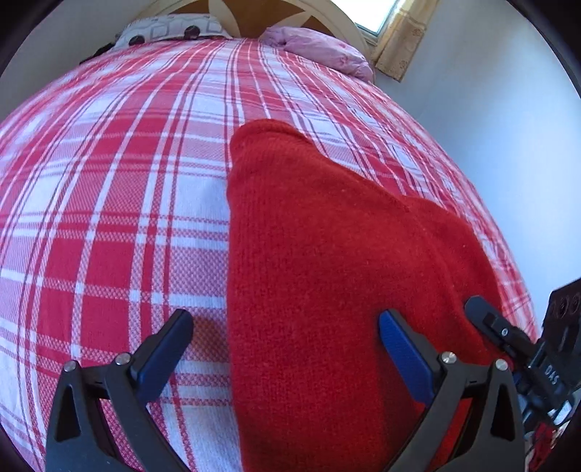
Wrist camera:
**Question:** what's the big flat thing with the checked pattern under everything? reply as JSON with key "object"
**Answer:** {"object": "plaid bedspread"}

**Question:** What's the camera depth reading for the spot at pixel (135,282) (centimeters)?
**Answer:** Close to 10.8 centimetres.

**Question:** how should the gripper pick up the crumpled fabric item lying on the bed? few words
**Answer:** pinch a raised fold, lift gently

**Question:** distance between the spot at pixel (135,169) and the spot at pixel (210,140) (centimeters)?
**Answer:** I'd say 8.1 centimetres.

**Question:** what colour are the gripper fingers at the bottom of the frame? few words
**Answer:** black

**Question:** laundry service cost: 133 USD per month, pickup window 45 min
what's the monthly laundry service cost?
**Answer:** The laundry service costs 133 USD per month.

**Question:** Figure out whether the spot at pixel (118,139) or the red-and-white plaid bedspread at (108,217) is nearer the camera.
**Answer:** The red-and-white plaid bedspread at (108,217) is closest.

**Question:** Report the point-to-point distance between the red knitted garment at (326,254) and the red-and-white plaid bedspread at (108,217). (in centimeters)
**Answer:** Looks like 14.7 centimetres.

